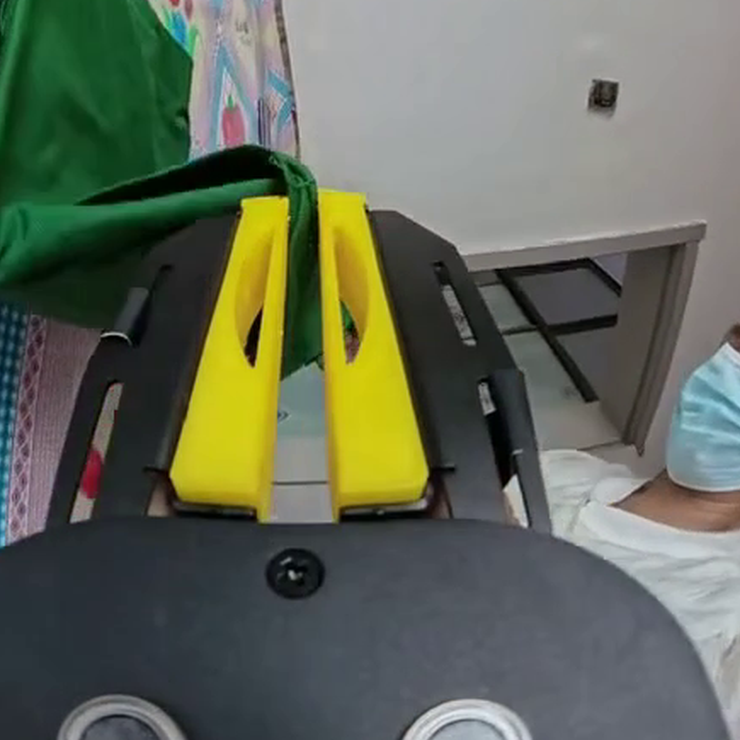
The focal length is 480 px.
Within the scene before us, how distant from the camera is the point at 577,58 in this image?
4.368 ft

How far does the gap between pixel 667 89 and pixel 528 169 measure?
64.7 cm

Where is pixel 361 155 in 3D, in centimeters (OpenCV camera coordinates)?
(-2.0, -72.3, 152.6)

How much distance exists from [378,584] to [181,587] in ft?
0.076

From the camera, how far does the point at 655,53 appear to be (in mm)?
1313

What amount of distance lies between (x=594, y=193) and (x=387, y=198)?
80.5 cm

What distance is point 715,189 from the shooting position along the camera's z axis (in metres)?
1.646

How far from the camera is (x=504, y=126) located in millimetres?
1479

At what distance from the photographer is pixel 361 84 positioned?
1377 millimetres

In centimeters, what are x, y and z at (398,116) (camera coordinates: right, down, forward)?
(11.3, -83.1, 144.7)

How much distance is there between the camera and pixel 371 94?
4.589ft

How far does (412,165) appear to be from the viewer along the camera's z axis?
1553 millimetres

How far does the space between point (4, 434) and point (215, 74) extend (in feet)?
2.320

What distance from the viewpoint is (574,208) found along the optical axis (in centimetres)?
167.5

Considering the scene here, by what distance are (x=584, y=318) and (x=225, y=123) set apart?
11.943 ft

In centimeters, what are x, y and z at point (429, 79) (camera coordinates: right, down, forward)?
(22.1, -93.2, 137.1)

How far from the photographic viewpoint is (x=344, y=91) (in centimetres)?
138.8

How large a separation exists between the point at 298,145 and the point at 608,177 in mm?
1169
